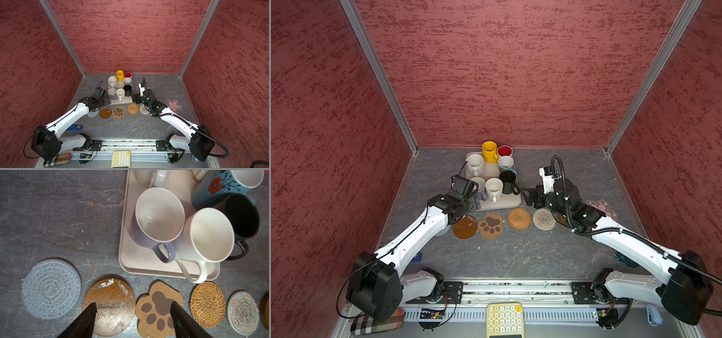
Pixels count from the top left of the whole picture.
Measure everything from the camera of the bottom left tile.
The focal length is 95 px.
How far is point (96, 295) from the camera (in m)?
0.196
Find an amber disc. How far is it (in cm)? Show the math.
Position in the image: (113, 305)
Edge pixels: (97, 282), (122, 330)
Apparent span = √((122 - 97)² + (330 - 282)²) = 54 px
Actual span ≈ 11.1 cm
Distance = focal length · actual span / apparent span = 95 · 11.1 / 54 = 19.5 cm
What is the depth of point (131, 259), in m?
0.225
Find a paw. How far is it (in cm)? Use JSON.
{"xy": [157, 301], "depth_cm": 22.3}
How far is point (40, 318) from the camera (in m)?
0.184
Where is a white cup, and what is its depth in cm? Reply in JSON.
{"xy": [209, 235], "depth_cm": 17.6}
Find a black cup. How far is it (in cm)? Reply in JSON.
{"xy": [241, 216], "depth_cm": 19.4}
